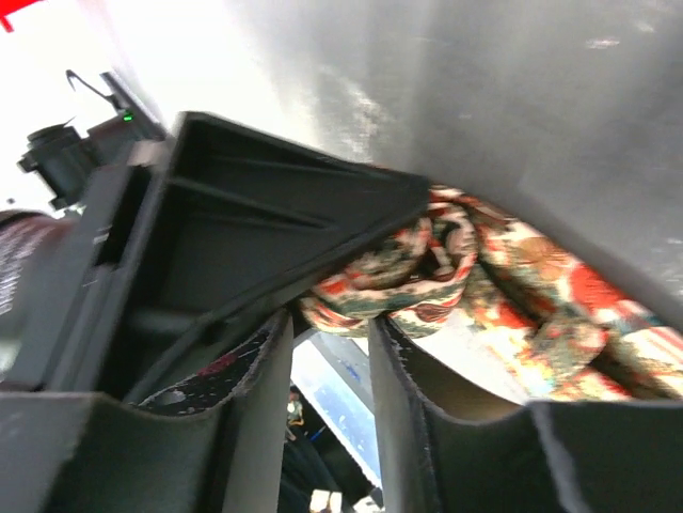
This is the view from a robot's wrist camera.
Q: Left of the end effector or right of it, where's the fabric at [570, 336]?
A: Hmm, right.
